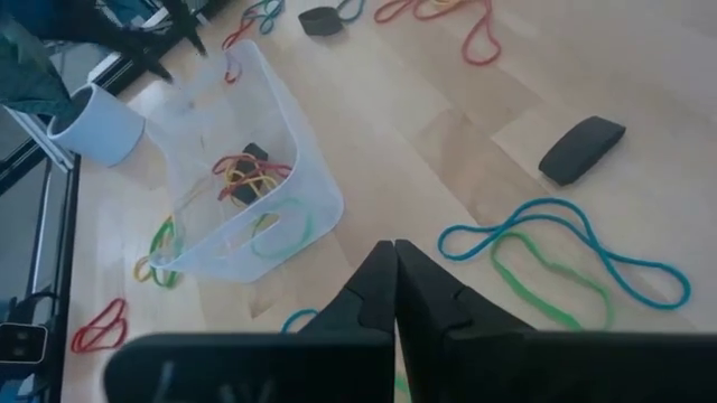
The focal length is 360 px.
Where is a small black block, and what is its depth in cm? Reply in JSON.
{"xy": [580, 150], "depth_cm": 22.3}
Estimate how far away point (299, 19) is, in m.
0.433
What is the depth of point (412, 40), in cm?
35.8
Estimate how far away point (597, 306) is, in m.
0.196
